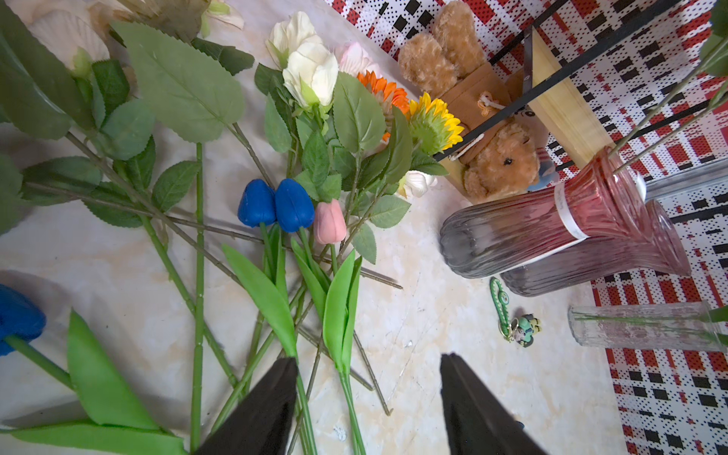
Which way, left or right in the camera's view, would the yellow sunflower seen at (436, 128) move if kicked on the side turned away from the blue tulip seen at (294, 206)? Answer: left
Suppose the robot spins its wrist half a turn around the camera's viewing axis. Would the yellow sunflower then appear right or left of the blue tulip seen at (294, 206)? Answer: left
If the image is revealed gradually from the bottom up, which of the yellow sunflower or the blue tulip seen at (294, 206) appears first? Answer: the blue tulip
